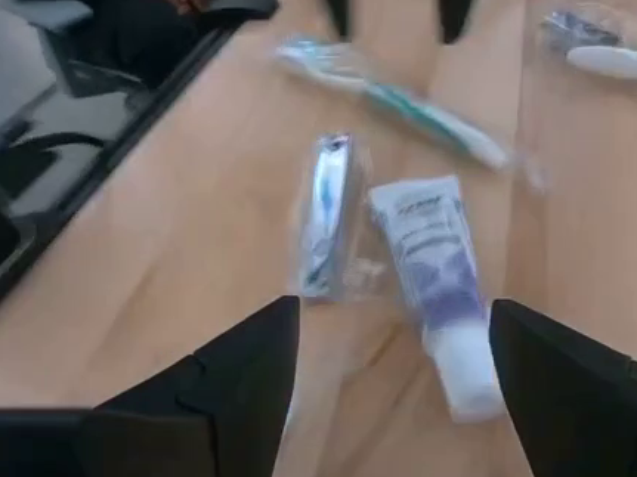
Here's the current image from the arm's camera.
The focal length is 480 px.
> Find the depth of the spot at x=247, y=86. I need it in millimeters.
287 mm.
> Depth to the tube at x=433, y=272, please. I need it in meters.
0.15 m.
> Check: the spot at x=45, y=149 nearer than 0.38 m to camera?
Yes.
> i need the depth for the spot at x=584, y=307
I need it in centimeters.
15 cm.
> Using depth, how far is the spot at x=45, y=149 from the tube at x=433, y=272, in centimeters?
19 cm.
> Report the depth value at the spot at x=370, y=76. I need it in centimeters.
27 cm.
